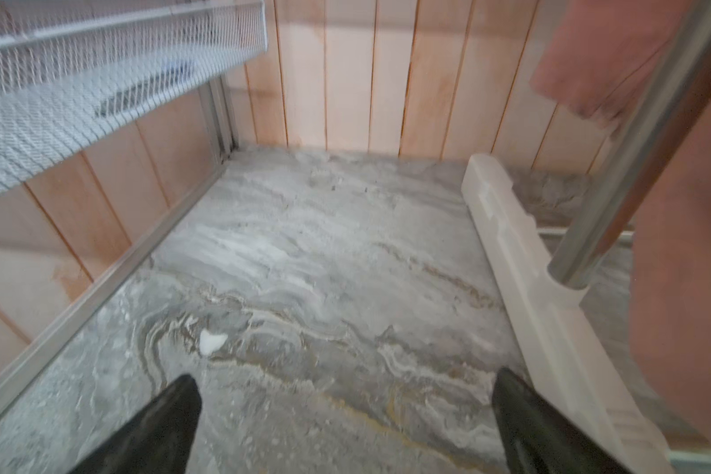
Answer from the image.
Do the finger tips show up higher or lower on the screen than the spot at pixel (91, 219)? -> Lower.
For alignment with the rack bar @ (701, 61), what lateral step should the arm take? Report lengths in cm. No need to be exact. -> Right by 13 centimetres.
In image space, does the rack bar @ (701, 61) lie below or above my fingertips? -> Above.
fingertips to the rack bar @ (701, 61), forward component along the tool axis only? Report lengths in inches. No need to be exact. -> 2 inches.
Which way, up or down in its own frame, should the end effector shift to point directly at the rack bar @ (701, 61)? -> Up.
